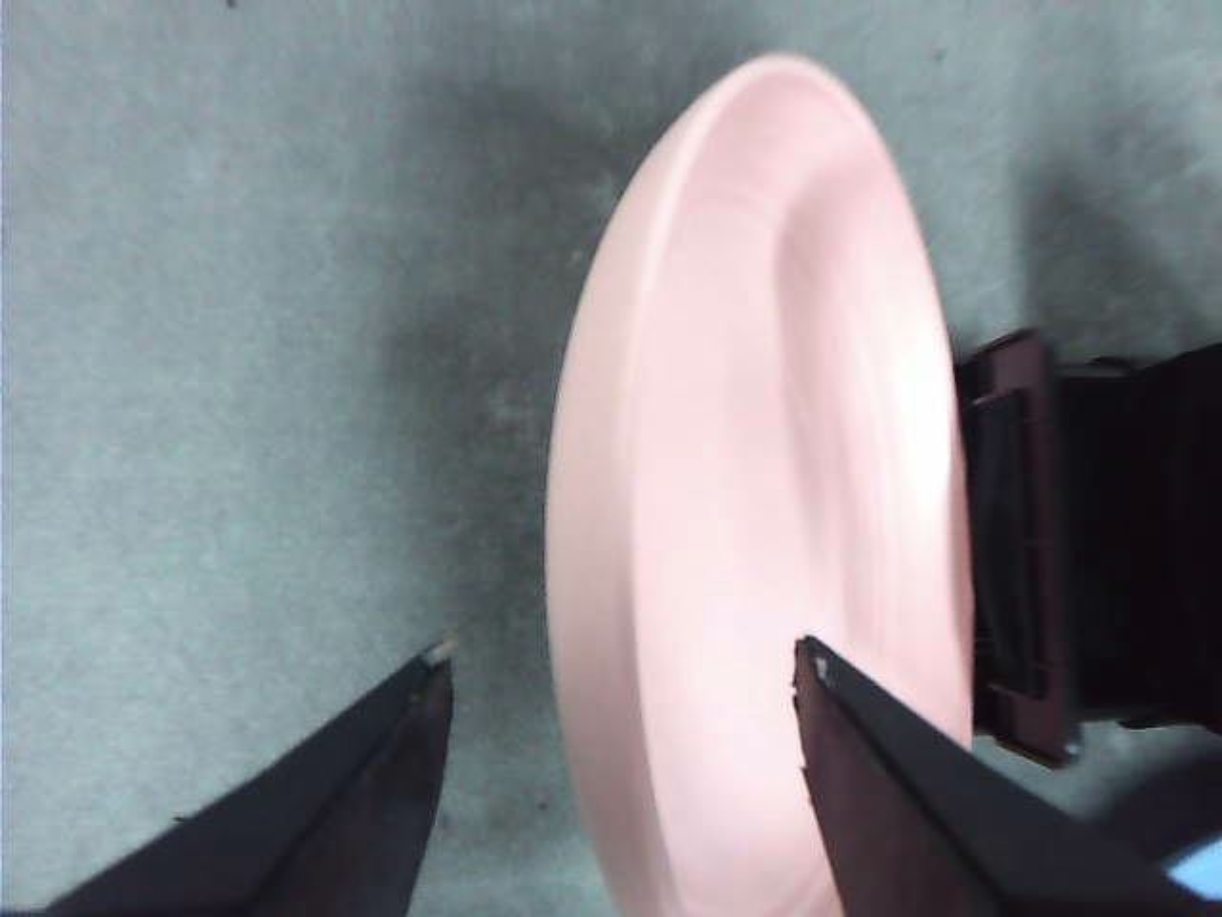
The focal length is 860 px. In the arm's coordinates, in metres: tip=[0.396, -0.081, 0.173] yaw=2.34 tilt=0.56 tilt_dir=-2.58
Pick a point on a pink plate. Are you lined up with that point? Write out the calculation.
Pink plate: pixel (757, 476)
Where the gripper would land: (632, 667)
Error right in the picture ≈ 0.047 m
Error up in the picture ≈ 0.045 m
Picture right, in the arm's axes = (cos(yaw), sin(yaw)) = (cos(2.34), sin(2.34)) = (-0.696, 0.718)
Picture up, in the arm's axes = (-sin(yaw), cos(yaw)) = (-0.718, -0.696)
Move = error right × picture right + error up × picture up = 0.047 × (-0.696, 0.718) + 0.045 × (-0.718, -0.696) = (-0.065, 0.002) m
Goal = tip + move = (0.396, -0.081) + (-0.065, 0.002) = (0.331, -0.079) m
Length of the move = √((-0.065)² + 0.002²) = 0.065 m
Lined up (within 0.02 m)? 0.065 ≥ 0.02, so no
